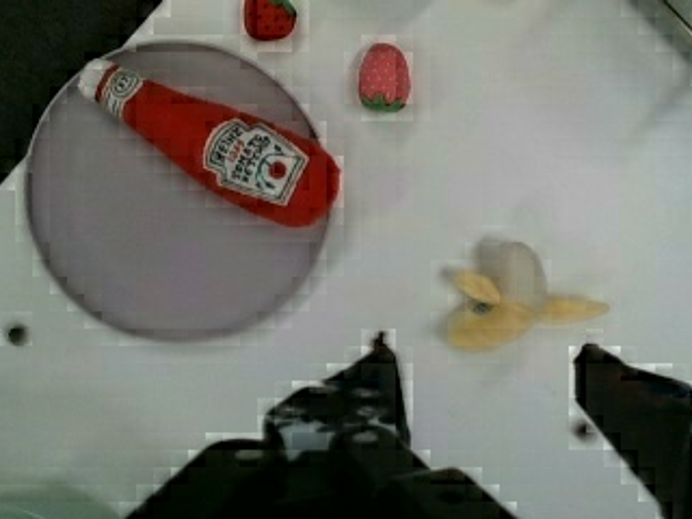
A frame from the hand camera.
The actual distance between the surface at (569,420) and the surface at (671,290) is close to 140 mm.
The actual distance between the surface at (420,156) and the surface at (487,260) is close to 107 mm.
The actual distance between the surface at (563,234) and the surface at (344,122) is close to 212 mm.
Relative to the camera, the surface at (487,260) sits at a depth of 572 mm.
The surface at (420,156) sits 577 mm from the camera.
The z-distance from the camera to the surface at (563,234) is 570 mm.
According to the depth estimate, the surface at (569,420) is 563 mm from the camera.
